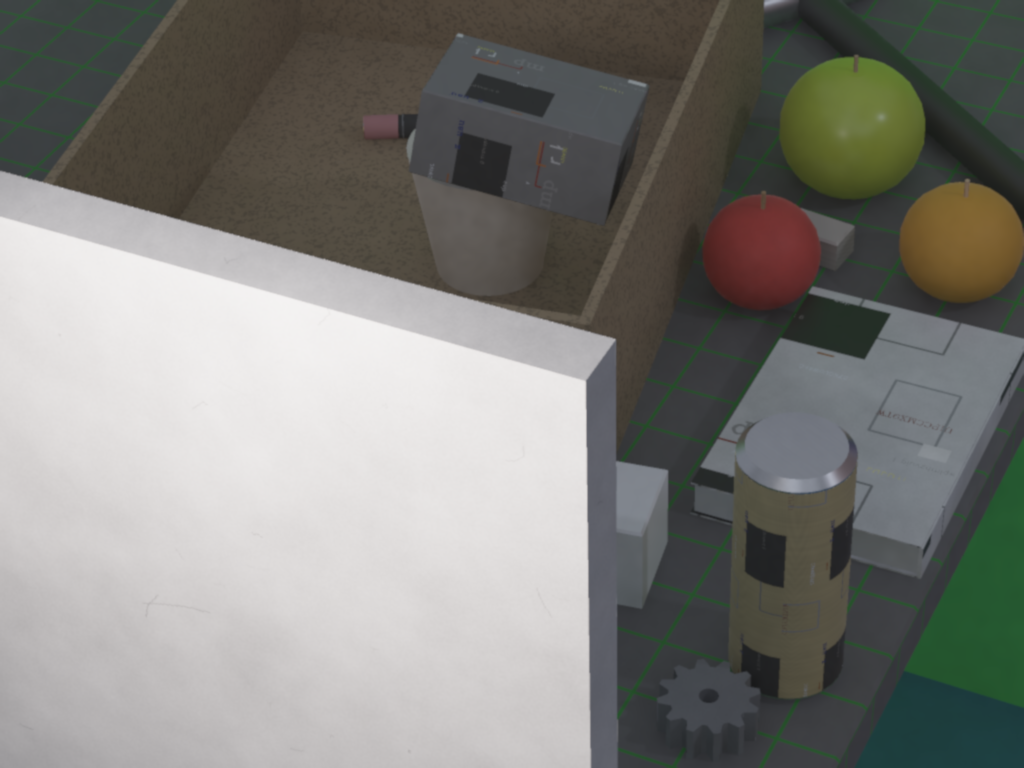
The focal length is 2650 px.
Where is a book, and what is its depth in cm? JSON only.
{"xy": [893, 411], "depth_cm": 134.1}
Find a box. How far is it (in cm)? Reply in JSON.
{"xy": [528, 128], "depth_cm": 134.5}
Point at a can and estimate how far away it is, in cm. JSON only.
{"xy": [791, 553], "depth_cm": 115.2}
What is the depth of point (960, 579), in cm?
213.5
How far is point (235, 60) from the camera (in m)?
1.568
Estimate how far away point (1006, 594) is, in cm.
212.3
